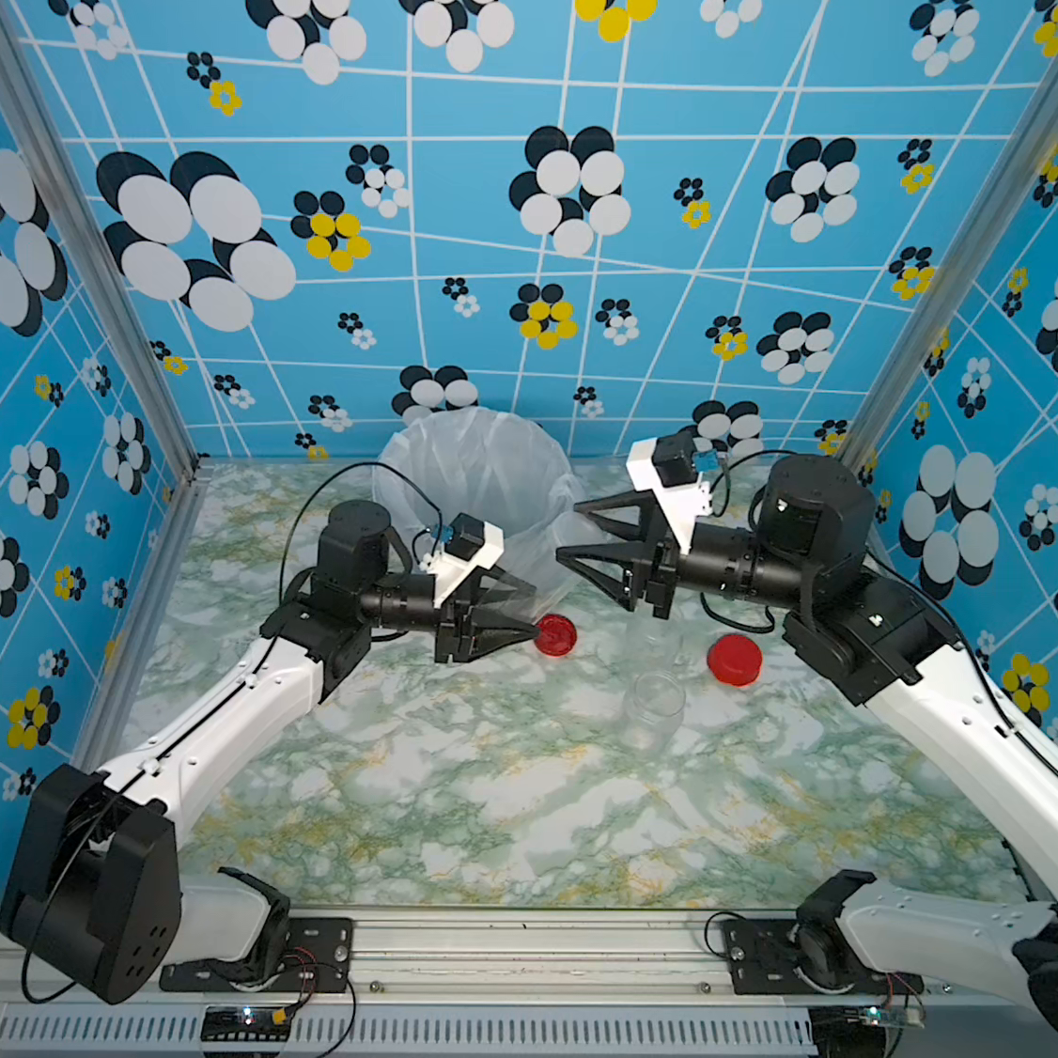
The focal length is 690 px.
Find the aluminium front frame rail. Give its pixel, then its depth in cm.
(419, 986), 74.1 cm
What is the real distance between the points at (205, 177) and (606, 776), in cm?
92.7
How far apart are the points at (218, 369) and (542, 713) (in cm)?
74.5
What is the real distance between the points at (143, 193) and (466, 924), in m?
0.988
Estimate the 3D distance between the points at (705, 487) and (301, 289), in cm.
71.9
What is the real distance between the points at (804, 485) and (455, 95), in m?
0.642
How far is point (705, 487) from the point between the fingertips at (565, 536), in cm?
13.2
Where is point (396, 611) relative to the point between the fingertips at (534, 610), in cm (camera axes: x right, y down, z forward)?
-13.5, -0.4, -4.2
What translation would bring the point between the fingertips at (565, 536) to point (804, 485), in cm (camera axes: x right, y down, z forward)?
15.2, -3.8, -12.6
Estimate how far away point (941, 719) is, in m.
0.445
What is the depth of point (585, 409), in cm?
119.2
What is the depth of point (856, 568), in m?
0.513
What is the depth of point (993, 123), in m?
0.837
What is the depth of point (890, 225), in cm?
93.3
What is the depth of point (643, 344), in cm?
109.2
